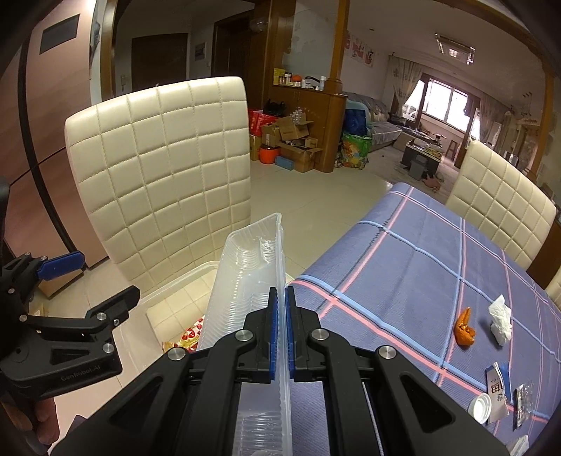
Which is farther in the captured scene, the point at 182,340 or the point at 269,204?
the point at 269,204

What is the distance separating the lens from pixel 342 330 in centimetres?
19.5

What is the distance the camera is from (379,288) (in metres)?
0.236

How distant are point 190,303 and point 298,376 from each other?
0.486m

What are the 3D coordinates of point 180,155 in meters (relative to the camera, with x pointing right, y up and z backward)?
(-0.202, 0.169, -0.382)

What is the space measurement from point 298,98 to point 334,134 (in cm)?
55.7

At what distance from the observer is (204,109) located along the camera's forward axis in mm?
364

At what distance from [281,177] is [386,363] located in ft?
6.988

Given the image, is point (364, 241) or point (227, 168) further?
point (227, 168)

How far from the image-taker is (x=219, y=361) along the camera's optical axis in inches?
2.51

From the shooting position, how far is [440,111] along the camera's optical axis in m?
3.586

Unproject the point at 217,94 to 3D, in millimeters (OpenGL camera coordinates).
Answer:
(-131, 303, -365)

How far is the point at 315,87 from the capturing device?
1.891 metres

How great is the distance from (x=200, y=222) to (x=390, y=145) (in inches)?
173.11

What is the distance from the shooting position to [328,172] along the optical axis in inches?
89.33

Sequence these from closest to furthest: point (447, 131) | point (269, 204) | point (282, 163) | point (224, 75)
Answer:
point (269, 204)
point (282, 163)
point (224, 75)
point (447, 131)

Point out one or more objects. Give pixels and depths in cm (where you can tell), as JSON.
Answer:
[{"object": "crumpled tissue", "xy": [501, 319]}, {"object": "white cap", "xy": [478, 407]}, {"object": "clear plastic food tray", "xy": [245, 281]}, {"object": "orange scrap", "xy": [464, 328]}, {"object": "blue plaid cloth", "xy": [403, 266], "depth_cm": 26.5}]

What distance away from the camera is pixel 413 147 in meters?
2.525
